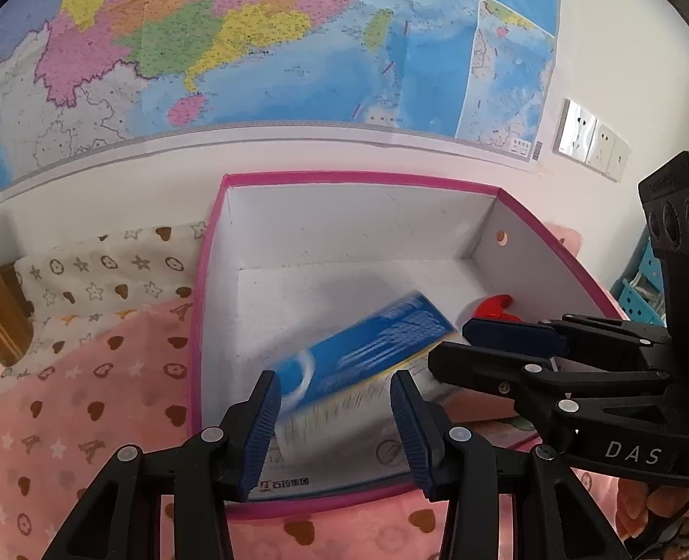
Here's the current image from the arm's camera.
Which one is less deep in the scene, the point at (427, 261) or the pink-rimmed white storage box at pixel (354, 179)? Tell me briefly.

Closer: the pink-rimmed white storage box at pixel (354, 179)

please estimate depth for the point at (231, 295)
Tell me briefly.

It's about 233 millimetres away.

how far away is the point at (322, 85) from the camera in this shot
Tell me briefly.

It's 230 millimetres away.

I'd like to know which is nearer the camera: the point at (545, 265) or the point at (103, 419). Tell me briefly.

It looks like the point at (103, 419) is nearer.

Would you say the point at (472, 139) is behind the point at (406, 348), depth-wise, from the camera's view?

Yes

